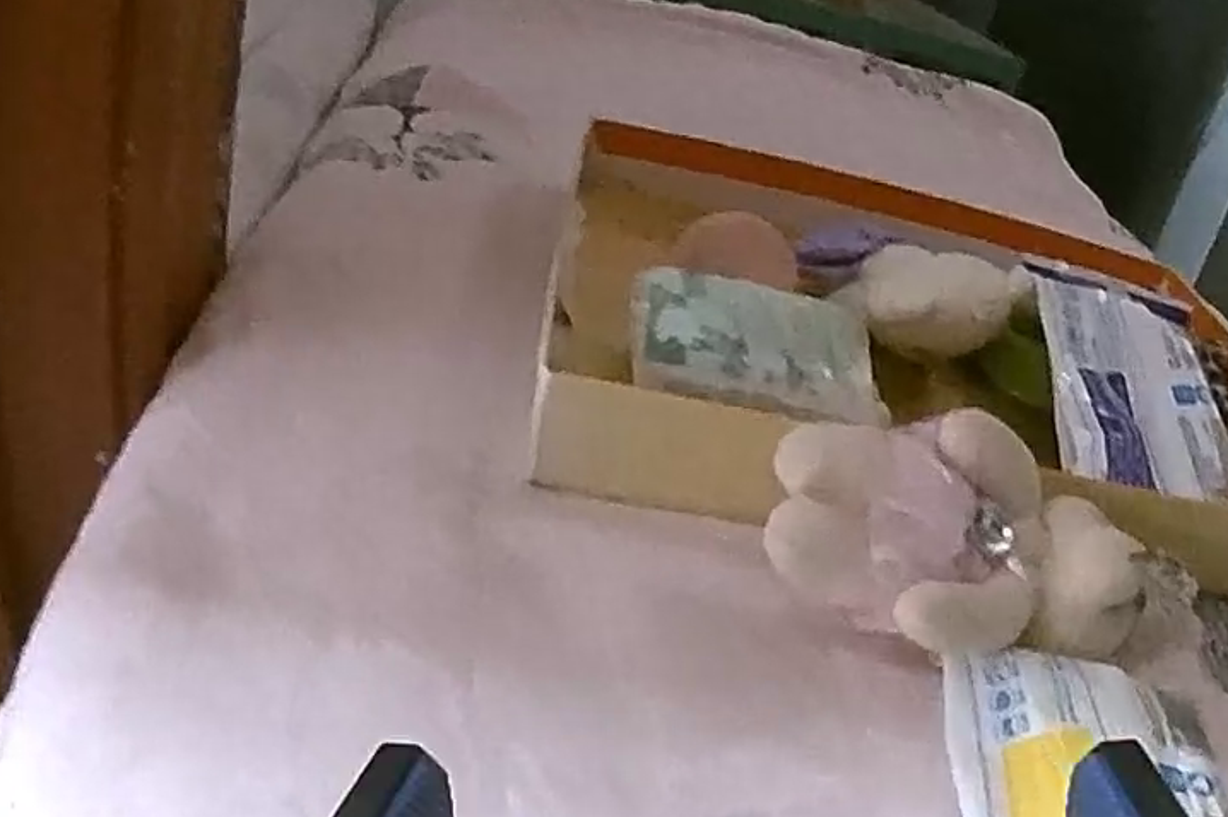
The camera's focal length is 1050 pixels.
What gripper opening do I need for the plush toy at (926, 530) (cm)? 5.9
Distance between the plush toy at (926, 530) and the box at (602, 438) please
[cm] 8.3
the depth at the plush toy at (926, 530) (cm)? 24.6
